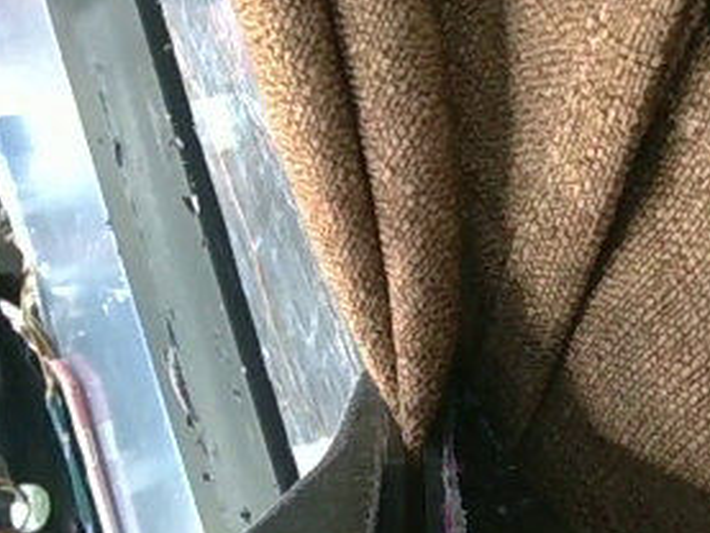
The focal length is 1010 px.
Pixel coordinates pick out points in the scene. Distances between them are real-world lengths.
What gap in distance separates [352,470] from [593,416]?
0.029 metres

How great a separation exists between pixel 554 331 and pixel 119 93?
0.793 feet

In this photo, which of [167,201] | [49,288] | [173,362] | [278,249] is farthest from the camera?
[49,288]

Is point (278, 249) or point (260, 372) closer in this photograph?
point (278, 249)

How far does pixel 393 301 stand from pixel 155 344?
0.868 feet

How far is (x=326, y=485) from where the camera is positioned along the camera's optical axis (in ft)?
0.334

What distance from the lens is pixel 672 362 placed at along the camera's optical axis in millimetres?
98

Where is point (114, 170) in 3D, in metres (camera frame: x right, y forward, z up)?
(-0.084, 0.358, 0.034)

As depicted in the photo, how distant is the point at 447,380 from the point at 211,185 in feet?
0.524

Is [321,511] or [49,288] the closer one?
[321,511]

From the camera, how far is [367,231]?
0.118 metres

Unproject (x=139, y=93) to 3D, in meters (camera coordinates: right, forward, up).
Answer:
(-0.063, 0.303, 0.051)

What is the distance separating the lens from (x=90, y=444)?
0.628 m

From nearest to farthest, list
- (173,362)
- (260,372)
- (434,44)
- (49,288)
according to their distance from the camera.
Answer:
(434,44), (260,372), (173,362), (49,288)

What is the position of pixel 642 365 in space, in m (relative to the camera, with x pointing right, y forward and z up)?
(0.030, 0.102, -0.010)

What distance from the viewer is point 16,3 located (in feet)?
1.522

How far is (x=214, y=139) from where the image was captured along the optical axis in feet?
0.815

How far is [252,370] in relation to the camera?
27.9cm

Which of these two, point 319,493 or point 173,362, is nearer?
point 319,493

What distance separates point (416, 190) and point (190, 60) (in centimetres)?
15.0

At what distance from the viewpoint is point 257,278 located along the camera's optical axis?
245mm

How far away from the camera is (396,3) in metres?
0.109

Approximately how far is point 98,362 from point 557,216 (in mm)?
454
